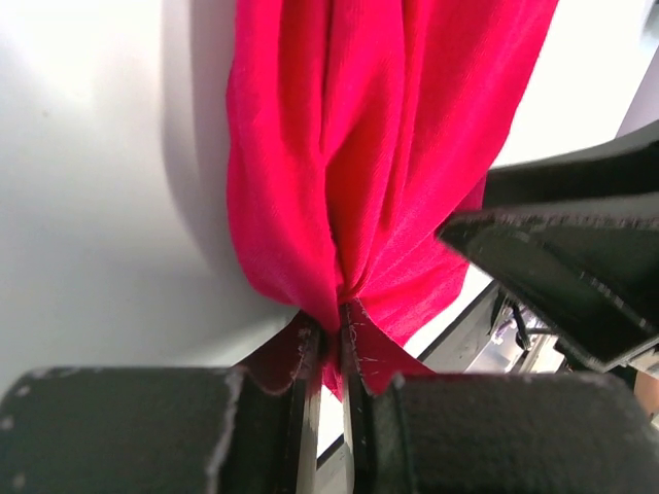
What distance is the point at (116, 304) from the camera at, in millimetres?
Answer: 88 millimetres
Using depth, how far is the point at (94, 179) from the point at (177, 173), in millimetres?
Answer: 16 millimetres
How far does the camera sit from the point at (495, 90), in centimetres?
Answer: 13.9 centimetres
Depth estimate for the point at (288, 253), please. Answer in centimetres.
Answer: 10.8 centimetres
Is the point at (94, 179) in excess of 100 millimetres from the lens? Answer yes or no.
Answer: no
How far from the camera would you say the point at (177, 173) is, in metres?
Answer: 0.085 metres
